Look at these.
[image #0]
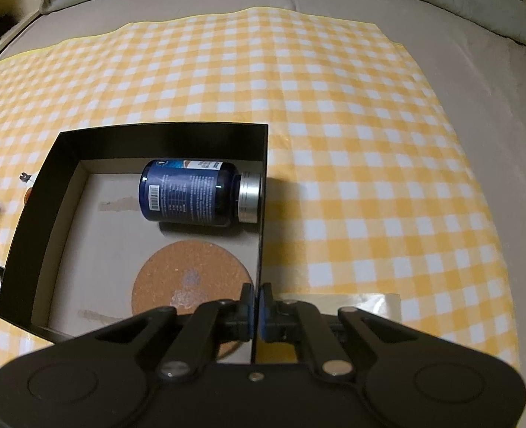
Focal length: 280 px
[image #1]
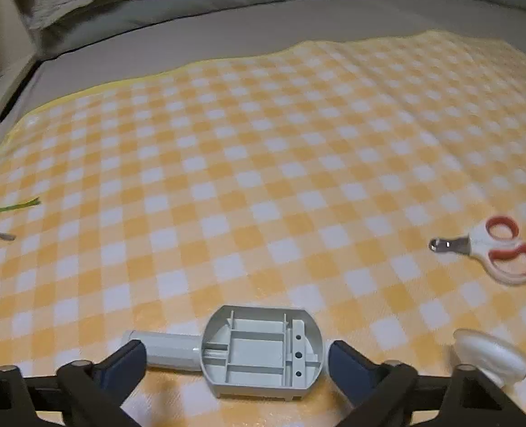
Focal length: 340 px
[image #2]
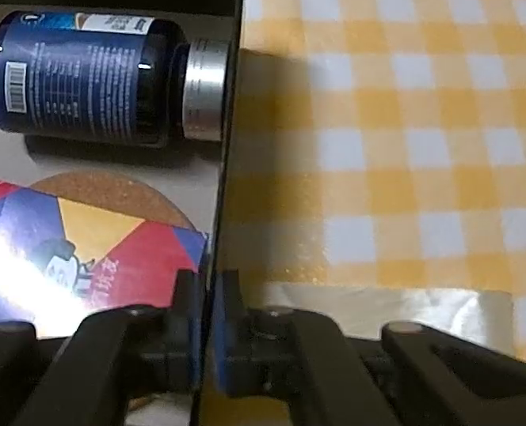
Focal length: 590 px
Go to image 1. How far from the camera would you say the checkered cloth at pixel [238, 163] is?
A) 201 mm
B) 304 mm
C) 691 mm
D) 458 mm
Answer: B
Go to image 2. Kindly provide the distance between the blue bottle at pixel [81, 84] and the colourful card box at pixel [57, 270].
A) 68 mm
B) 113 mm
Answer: A
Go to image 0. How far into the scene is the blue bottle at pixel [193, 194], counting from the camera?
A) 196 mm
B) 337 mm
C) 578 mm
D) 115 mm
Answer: A
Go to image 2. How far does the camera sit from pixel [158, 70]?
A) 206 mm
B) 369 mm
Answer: A
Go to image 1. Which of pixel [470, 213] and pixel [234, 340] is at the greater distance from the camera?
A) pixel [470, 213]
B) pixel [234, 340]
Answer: A
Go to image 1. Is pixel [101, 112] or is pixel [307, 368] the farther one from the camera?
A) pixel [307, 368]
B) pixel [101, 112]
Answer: B
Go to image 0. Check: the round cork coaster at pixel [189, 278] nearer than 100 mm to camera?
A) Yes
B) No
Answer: B
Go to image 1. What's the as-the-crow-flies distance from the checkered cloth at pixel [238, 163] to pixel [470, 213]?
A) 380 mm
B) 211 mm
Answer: B
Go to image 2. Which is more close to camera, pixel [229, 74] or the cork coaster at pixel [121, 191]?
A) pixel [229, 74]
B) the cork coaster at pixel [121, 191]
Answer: A
